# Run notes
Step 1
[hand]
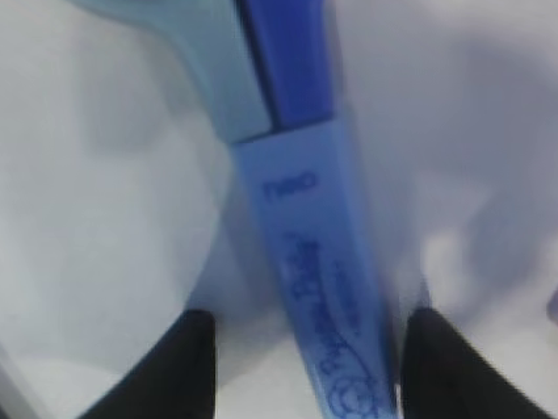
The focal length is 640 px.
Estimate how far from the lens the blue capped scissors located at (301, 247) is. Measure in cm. 10.6 cm
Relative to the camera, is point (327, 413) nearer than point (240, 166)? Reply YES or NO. NO
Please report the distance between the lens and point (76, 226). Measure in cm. 11.2 cm
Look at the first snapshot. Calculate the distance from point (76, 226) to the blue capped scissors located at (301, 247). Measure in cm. 3.9 cm
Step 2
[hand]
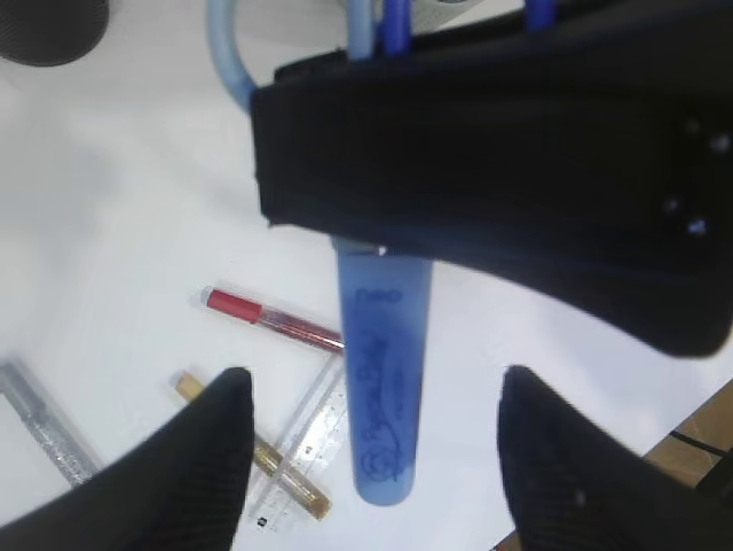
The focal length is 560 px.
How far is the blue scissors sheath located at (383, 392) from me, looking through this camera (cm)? 11.0 cm
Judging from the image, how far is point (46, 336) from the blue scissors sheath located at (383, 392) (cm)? 29.5 cm
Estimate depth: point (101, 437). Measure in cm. 34.0 cm
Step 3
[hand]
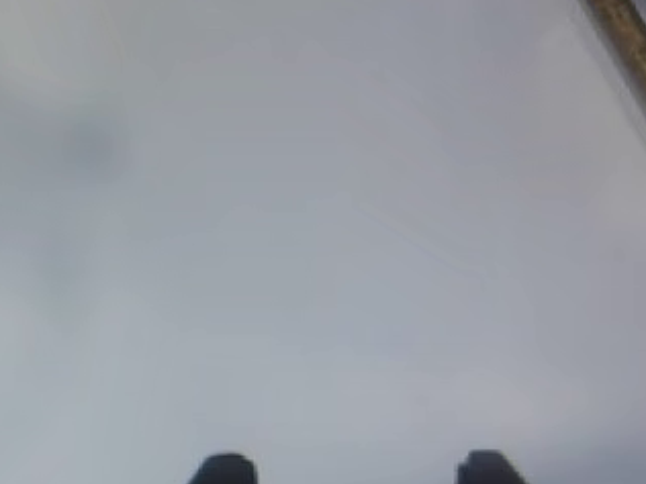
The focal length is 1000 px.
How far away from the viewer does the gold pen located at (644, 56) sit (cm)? 37.7 cm
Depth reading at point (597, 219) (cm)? 38.6 cm
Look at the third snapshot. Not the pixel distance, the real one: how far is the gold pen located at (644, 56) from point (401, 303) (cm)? 13.0 cm
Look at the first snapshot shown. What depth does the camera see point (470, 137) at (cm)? 10.6 cm
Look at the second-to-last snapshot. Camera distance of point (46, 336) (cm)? 33.3 cm
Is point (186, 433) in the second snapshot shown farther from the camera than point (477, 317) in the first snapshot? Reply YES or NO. NO
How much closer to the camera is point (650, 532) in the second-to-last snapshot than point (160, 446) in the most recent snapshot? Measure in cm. 30.6 cm
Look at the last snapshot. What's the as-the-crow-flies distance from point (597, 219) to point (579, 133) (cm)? 3.4 cm
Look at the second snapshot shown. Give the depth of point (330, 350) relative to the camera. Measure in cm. 38.4 cm
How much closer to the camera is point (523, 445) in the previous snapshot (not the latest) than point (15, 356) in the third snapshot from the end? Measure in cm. 2.0 cm
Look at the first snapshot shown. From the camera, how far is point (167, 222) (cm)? 11.2 cm
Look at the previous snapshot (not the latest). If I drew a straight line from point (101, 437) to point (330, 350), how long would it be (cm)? 14.8 cm
